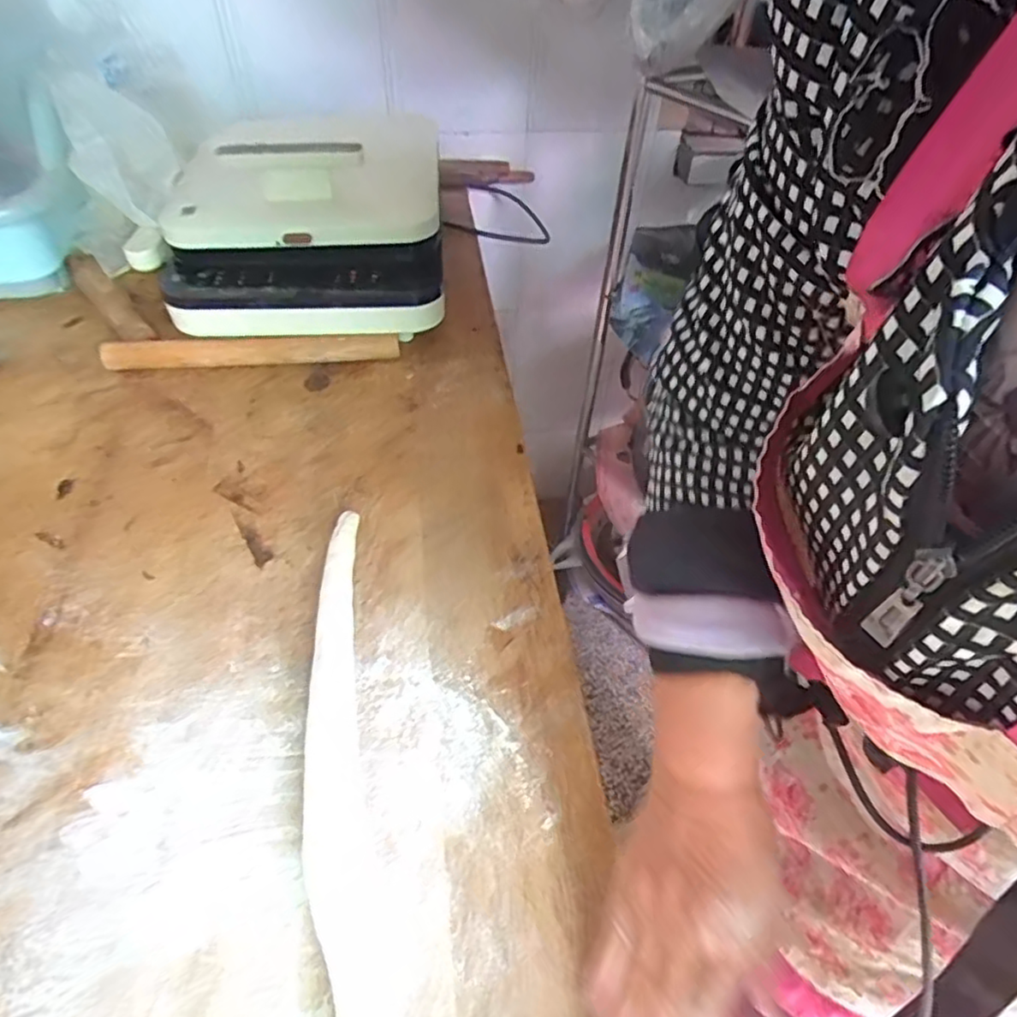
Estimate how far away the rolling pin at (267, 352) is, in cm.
68.1
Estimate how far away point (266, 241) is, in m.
0.58
